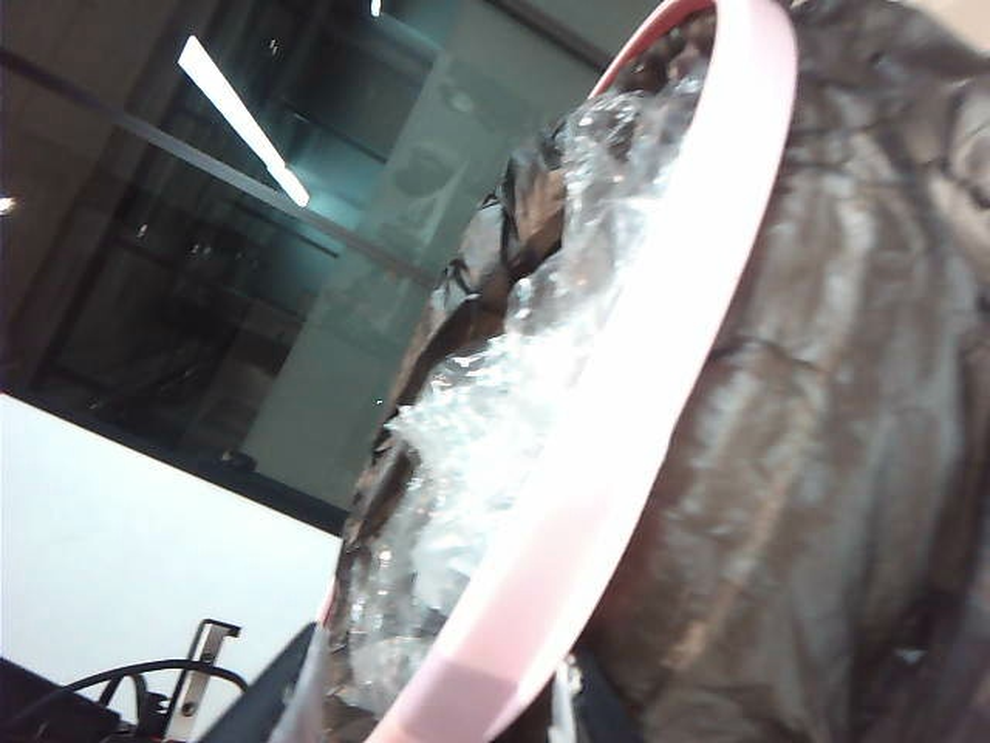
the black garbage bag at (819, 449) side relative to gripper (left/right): Right
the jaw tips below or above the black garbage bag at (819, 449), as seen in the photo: Below
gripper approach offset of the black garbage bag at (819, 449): 22 mm
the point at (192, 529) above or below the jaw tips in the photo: Above
